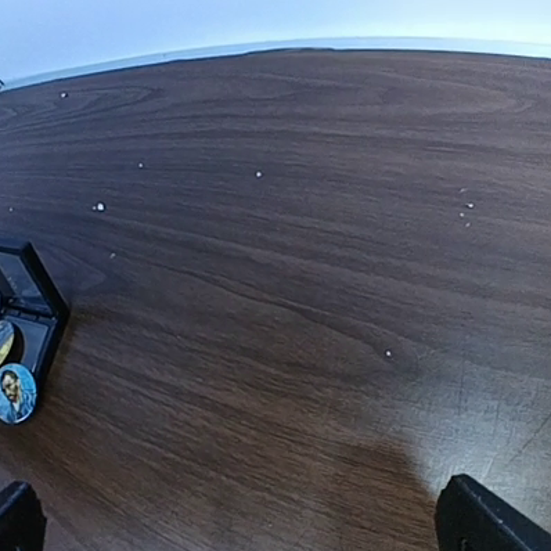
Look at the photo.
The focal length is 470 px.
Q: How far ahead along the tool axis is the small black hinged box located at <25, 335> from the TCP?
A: 8.6 inches.
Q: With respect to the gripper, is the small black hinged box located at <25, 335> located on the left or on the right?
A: Left.
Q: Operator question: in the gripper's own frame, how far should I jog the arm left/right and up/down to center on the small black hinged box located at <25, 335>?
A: Left 6.3 inches, down 3.8 inches.
